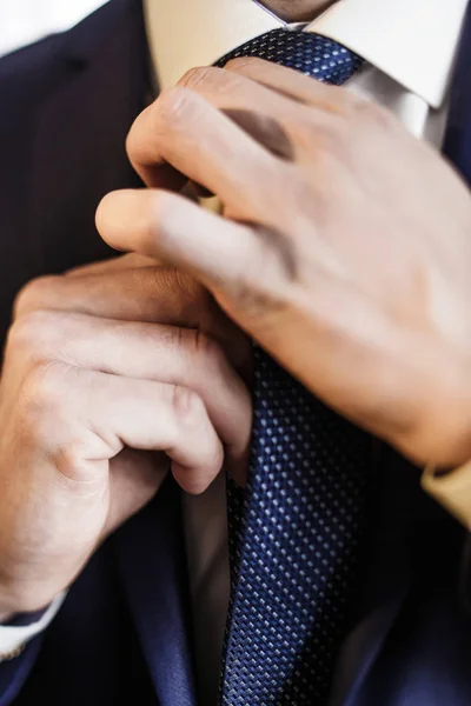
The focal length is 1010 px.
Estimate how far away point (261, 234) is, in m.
0.30
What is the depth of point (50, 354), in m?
0.36
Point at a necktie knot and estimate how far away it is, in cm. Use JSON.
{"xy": [302, 54], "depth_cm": 35.3}
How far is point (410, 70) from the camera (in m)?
0.37
